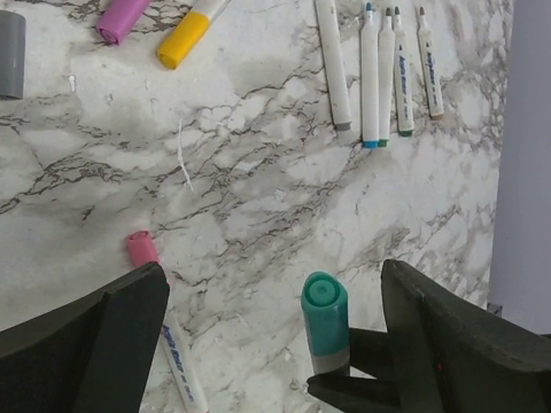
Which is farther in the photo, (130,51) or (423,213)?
(423,213)

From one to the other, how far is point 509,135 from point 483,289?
9.48 inches

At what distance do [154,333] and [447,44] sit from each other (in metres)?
0.448

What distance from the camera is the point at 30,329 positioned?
0.089m

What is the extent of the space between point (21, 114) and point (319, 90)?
0.643ft

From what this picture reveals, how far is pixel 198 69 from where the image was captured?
0.242 m

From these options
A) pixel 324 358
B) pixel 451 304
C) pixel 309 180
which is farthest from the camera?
pixel 309 180

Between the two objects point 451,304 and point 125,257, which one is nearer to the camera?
point 451,304

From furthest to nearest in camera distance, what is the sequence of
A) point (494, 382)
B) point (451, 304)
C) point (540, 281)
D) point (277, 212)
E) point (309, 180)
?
1. point (540, 281)
2. point (309, 180)
3. point (277, 212)
4. point (451, 304)
5. point (494, 382)

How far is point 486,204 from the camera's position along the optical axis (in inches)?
25.11

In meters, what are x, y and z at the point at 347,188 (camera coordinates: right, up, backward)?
(0.058, 0.014, -0.363)

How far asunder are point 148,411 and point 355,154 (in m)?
0.237

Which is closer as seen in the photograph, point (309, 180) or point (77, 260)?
point (77, 260)

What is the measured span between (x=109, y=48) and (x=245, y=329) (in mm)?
185

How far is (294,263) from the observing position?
1.064ft

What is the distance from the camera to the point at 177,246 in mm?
247

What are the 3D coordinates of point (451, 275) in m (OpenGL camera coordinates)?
(0.228, -0.090, -0.570)

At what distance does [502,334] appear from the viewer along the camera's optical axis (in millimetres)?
82

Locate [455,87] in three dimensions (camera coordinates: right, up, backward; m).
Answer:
(0.202, 0.134, -0.499)

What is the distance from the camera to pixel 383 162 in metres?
0.401

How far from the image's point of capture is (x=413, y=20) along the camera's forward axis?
40.8 centimetres

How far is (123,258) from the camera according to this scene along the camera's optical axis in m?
0.224

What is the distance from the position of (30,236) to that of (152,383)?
0.350 ft
